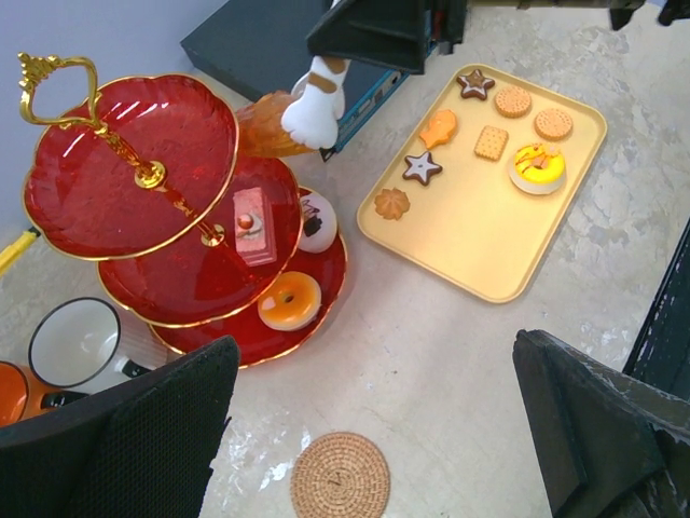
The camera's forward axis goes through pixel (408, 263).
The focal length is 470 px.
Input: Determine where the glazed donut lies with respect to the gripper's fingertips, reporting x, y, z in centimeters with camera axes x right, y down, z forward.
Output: (-12.3, 1.4, 36.1)
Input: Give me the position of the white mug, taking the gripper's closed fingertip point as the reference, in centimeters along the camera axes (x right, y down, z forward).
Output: (-32.4, 5.0, 30.7)
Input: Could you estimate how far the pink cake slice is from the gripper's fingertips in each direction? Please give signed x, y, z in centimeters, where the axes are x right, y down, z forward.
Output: (-13.4, -7.3, 27.5)
